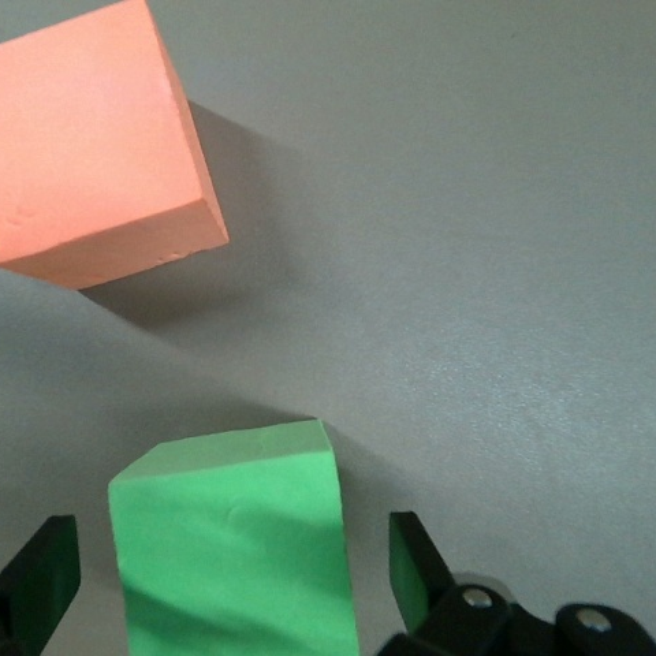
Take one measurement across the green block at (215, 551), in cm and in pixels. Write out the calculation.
Real size ≈ 5.8 cm
Opposite edges: (119, 563), (343, 536)
Size in the image = √((343 − 119)² + (563 − 536)²) = 226 px
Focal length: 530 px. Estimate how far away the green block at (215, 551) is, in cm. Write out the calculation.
Depth = focal length × real size ÷ size in the image = 530 × 5.8 ÷ 226 = 13.6 cm
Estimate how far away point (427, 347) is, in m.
0.192
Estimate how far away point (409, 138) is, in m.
0.196
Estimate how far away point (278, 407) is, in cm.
19.5
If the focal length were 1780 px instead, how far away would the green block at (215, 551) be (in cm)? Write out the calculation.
Depth = focal length × real size ÷ size in the image = 1780 × 5.8 ÷ 226 = 45.7 cm
